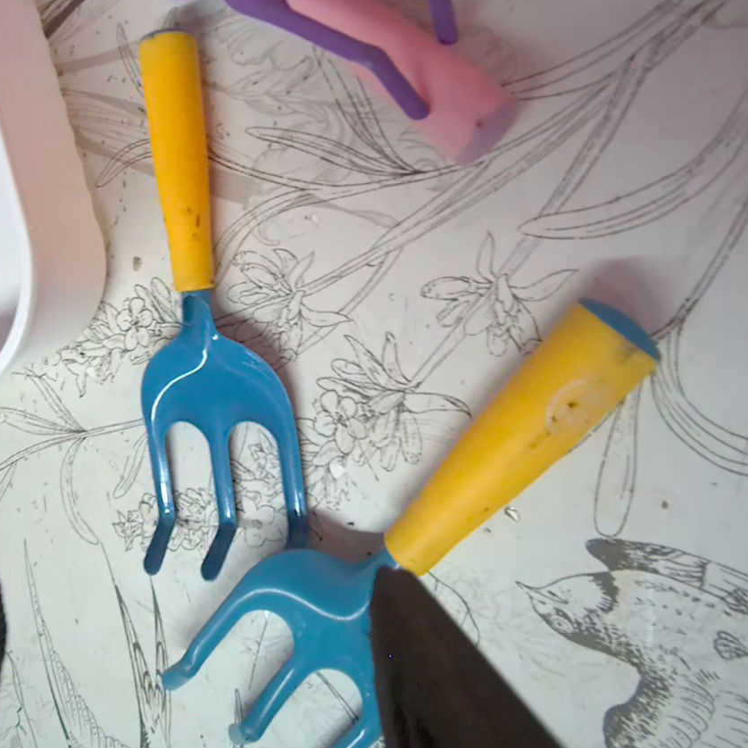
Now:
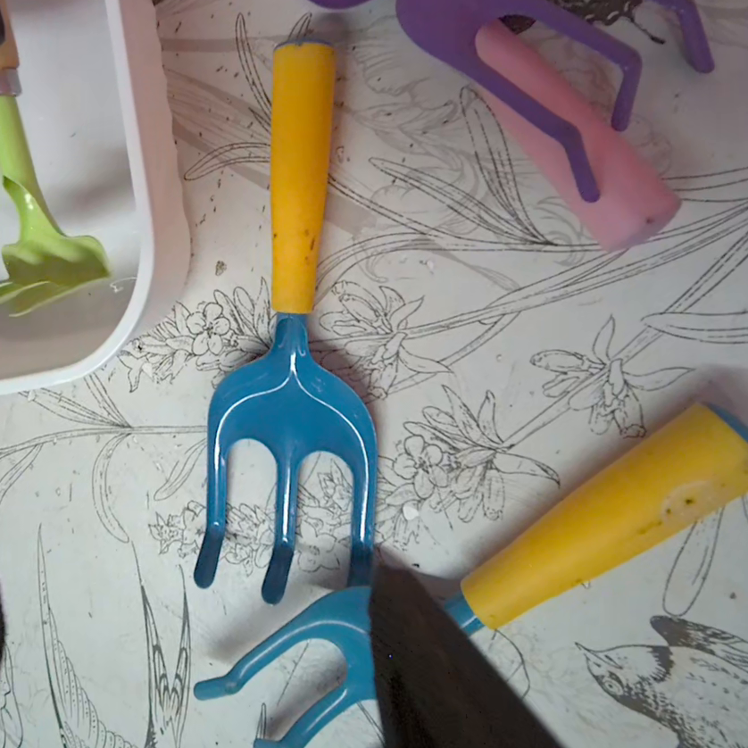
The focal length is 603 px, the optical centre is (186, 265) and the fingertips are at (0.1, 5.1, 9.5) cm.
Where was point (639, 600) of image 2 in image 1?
[570, 525]
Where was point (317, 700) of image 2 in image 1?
[274, 675]
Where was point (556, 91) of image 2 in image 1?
[372, 20]
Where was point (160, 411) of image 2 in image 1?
[107, 411]
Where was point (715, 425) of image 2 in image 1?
[584, 319]
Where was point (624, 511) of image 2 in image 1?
[514, 427]
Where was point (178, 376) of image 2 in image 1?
[117, 374]
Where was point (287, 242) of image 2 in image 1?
[175, 222]
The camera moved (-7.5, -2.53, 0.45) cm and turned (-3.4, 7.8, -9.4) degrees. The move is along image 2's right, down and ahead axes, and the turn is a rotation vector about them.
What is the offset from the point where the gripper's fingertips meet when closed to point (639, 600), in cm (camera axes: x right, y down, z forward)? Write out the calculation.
Match in image 1: (570, 525)
Lens distortion: small
With the camera's turn undone = (570, 525) rotated by (3.4, -7.8, 9.4) degrees = (417, 515)
Disparity in x = 417 - 639 = -222 px
Pixels from centre = 417 - 186 = 231 px
Depth = (focal length * move right - pixels from centre * move ahead) / disparity = (603 * (-7.5) - 231 * 0.45) / (-222) = (-4522.5 - 103.95) / (-222) = -4626.45 / (-222) = 20.8 cm
Right of the camera ~ 15.7 cm
Down from the camera ~ 10.8 cm
From the fingertips = (right, down, depth) - fingertips = (15.7, 10.8, 20.8) - (0.1, 5.1, 9.5) = (15.6, 5.7, 11.3) cm
Would the fingertips close on that exact spot? no
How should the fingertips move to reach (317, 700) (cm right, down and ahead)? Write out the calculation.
Match in image 1: (274, 675)
Lens distortion: small
With the camera's turn undone = (274, 675) rotated by (3.4, -7.8, 9.4) degrees = (128, 625)
Disparity in x = 128 - 317 = -189 px
Pixels from centre = 128 - 186 = -58 px
Depth = (focal length * move right - pixels from centre * move ahead) / disparity = (603 * (-7.5) - (-58) * 0.45) / (-189) = (-4522.5 - (-26.1)) / (-189) = -4496.4 / (-189) = 23.8 cm
Right of the camera ~ 5.2 cm
Down from the camera ~ 16.0 cm
From the fingertips = (right, down, depth) - fingertips = (5.2, 16.0, 23.8) - (0.1, 5.1, 9.5) = (5.1, 10.9, 14.3) cm
Would the fingertips close on that exact spot? no
